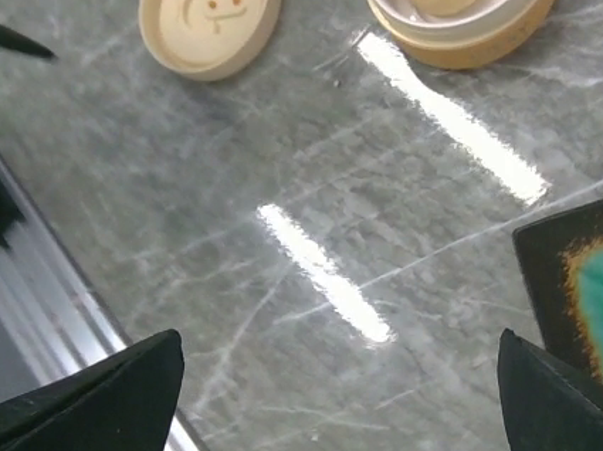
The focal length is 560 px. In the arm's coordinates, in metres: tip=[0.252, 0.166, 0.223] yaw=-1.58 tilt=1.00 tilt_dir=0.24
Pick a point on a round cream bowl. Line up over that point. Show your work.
Round cream bowl: at (493, 27)
Going straight down, the gripper lands at: (472, 333)
Gap right in the picture: about 0.022 m
Gap up in the picture: about 0.169 m
Picture right, in the arm's axes = (cos(yaw), sin(yaw)) = (cos(-1.58), sin(-1.58)) = (-0.009, -1.000)
Picture up, in the arm's axes = (-sin(yaw), cos(yaw)) = (1.000, -0.009)
Move = gap right * picture right + gap up * picture up = 0.022 * (-0.009, -1.000) + 0.169 * (1.000, -0.009) = (0.169, -0.024) m
Goal = tip + move = (0.252, 0.166) + (0.169, -0.024) = (0.421, 0.142) m
Length of the move = sqrt(0.169^2 + (-0.024)^2) = 0.171 m
Lined up to begin with (within 0.02 m)? 0.171 >= 0.02, so no
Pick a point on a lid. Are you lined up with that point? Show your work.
Lid: at (209, 9)
Going straight down, the gripper lands at: (472, 333)
Gap right in the picture: about -0.195 m
Gap up in the picture: about 0.246 m
Picture right, in the arm's axes = (cos(yaw), sin(yaw)) = (cos(-1.58), sin(-1.58)) = (-0.009, -1.000)
Picture up, in the arm's axes = (-sin(yaw), cos(yaw)) = (1.000, -0.009)
Move = gap right * picture right + gap up * picture up = -0.195 * (-0.009, -1.000) + 0.246 * (1.000, -0.009) = (0.248, 0.193) m
Goal = tip + move = (0.252, 0.166) + (0.248, 0.193) = (0.500, 0.359) m
Length of the move = sqrt(0.248^2 + 0.193^2) = 0.314 m
Lined up (within 0.02 m)? 0.314 >= 0.02, so no
